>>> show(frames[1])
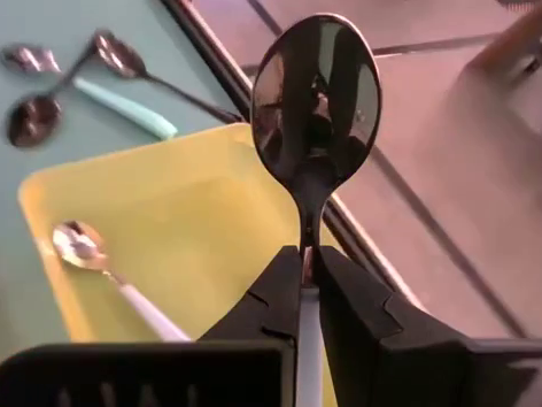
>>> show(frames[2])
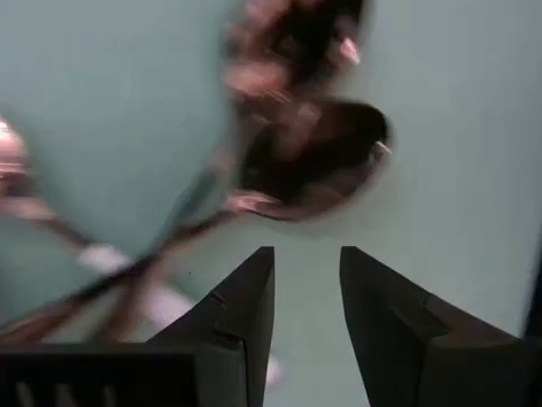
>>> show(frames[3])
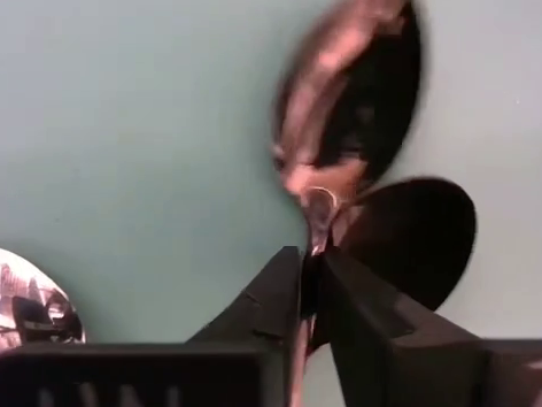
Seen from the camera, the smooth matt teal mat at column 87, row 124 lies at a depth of 4.0 inches.
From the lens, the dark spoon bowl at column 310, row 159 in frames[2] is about 6.1 inches away.
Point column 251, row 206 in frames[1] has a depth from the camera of 15.5 inches.
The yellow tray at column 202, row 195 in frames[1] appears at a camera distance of 14.9 inches.
